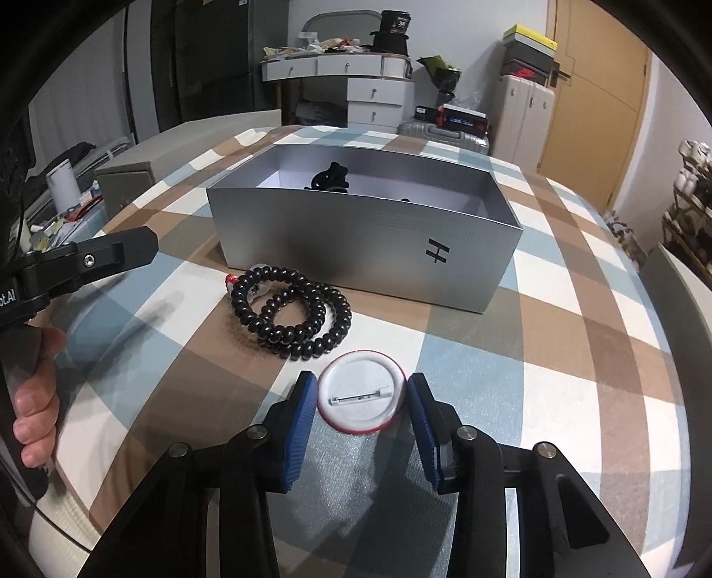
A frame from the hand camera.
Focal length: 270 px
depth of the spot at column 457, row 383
5.1 inches

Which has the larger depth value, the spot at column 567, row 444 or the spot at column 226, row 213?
The spot at column 226, row 213

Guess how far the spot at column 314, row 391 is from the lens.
4.4 inches

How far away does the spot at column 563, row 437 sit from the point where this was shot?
4.2 inches

